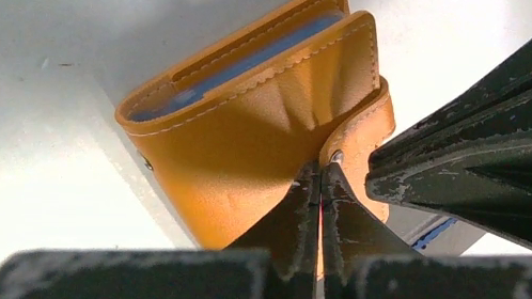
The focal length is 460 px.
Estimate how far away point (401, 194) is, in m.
0.144
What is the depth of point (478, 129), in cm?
11.9
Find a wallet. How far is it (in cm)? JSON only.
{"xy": [275, 101], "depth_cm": 12.8}
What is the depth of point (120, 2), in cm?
10.5
